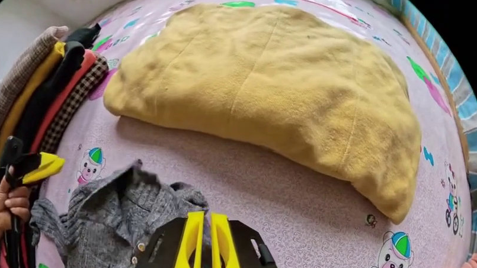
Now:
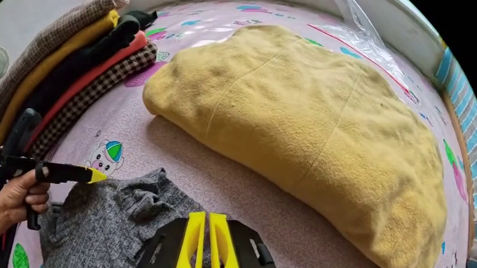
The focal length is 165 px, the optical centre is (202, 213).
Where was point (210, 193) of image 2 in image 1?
[173, 161]
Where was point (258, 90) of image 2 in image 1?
[185, 68]
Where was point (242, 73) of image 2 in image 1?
[170, 60]
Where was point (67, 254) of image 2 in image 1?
[82, 251]
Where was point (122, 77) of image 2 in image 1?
[85, 93]
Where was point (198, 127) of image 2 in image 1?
[150, 114]
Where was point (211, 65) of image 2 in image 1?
[146, 62]
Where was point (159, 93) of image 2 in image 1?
[114, 98]
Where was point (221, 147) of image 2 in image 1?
[170, 123]
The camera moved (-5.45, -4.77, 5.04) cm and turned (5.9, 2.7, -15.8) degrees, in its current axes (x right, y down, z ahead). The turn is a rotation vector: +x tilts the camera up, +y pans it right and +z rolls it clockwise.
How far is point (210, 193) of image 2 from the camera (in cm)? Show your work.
Match in image 1: (173, 161)
Lens distortion: small
Corrected for the turn = (173, 161) rotated by (-5.9, -2.7, 15.8) degrees = (179, 172)
Shift in x = 179 − 210 = -31 px
Pixels from centre = 179 − 202 = -23 px
Depth = (focal length × move right − pixels from centre × move ahead) / shift = (165 × (-5.45) − (-23) × 5.04) / (-31) = (-899.25 − (-115.92)) / (-31) = -783.33 / (-31) = 25.3 cm
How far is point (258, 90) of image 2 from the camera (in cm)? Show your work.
Match in image 1: (185, 68)
Lens distortion: too large to triangulate
Depth ≈ 18.5 cm
